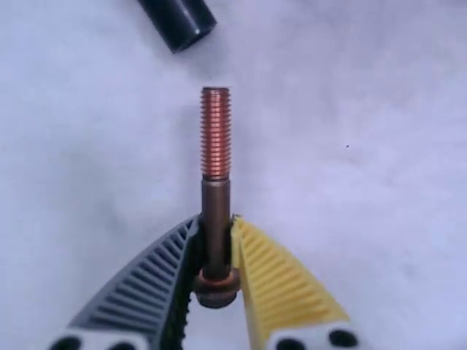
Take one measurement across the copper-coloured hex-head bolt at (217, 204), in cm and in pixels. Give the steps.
Physical size ~ 7.8 cm
Endpoints: (217, 87), (217, 307)
Size in the image = 307 - 87 = 220 px
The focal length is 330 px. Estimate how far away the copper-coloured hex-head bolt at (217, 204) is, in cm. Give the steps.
Depth = focal length * physical size / size in the image = 330 * 7.8 / 220 = 11.7 cm
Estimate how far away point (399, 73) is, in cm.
11.3
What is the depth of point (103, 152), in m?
0.135
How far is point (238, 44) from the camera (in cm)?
11.4
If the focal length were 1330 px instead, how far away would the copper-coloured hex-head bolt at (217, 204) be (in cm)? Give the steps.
Depth = focal length * physical size / size in the image = 1330 * 7.8 / 220 = 47.2 cm
